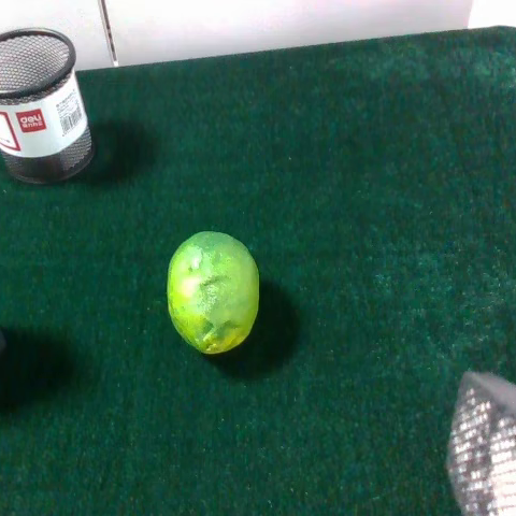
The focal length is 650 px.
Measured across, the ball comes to 58 mm.
